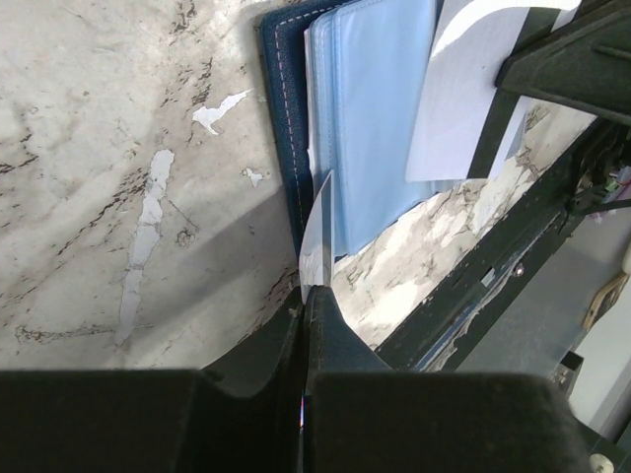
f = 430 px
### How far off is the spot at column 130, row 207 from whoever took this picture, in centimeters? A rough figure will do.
12 centimeters

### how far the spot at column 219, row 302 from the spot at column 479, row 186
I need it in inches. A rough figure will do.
7 inches

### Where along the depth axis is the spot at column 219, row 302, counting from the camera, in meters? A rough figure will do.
0.16 meters

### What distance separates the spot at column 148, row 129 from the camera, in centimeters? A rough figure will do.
12 centimeters

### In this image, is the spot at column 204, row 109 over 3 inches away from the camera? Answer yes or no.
yes

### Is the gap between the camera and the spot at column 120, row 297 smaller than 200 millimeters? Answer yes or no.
yes

